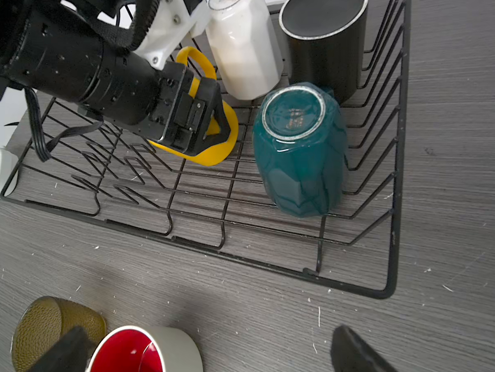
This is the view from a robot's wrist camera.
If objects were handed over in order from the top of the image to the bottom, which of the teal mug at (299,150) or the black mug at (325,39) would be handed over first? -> the black mug
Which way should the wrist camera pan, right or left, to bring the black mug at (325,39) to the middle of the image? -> right
